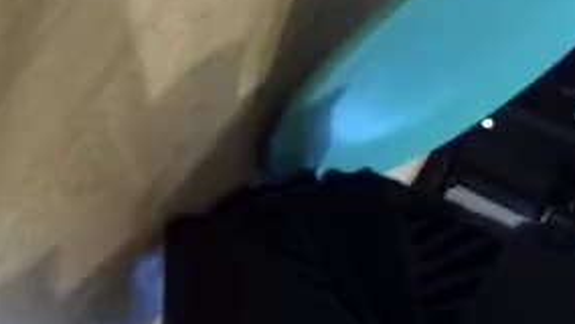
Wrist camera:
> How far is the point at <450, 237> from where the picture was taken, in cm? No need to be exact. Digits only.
17
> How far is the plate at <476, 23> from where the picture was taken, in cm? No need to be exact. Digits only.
19
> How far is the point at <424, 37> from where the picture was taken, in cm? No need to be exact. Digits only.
18
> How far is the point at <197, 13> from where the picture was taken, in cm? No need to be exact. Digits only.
12
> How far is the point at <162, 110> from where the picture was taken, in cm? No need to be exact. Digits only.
13
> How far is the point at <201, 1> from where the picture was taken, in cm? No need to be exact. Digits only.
12
